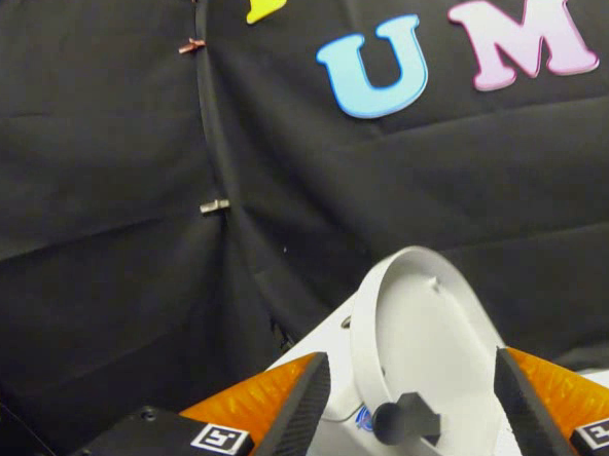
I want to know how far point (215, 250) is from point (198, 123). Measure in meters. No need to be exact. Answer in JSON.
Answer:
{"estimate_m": 0.50}
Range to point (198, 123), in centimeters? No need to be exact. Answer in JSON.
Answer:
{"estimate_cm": 110}
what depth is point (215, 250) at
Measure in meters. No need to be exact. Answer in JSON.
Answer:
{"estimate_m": 1.05}
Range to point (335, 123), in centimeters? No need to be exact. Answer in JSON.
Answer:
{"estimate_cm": 91}
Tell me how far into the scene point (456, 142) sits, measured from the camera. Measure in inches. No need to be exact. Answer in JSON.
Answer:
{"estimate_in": 30}
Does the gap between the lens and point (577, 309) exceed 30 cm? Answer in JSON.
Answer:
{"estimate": true}
